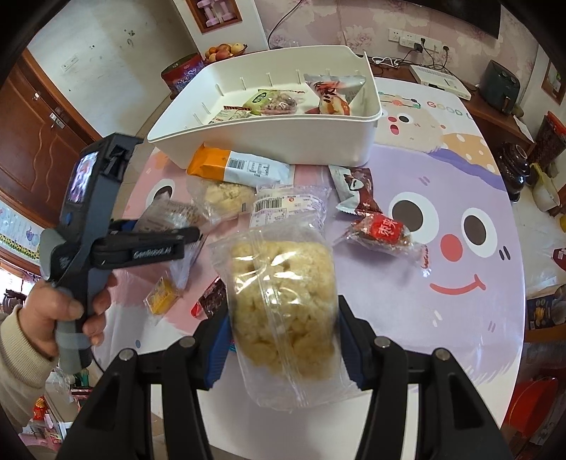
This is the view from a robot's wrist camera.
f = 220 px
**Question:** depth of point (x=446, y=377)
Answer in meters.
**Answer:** That's 0.050 m.

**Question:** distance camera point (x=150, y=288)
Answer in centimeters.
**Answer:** Maybe 25.3 cm.

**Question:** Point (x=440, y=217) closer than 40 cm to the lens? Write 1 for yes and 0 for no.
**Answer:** 1

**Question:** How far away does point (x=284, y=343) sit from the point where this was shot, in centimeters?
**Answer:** Approximately 9.9 cm.

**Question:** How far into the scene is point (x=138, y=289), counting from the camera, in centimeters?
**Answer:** It's 25.8 cm away.

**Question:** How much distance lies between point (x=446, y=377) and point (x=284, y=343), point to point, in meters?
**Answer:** ~0.076 m

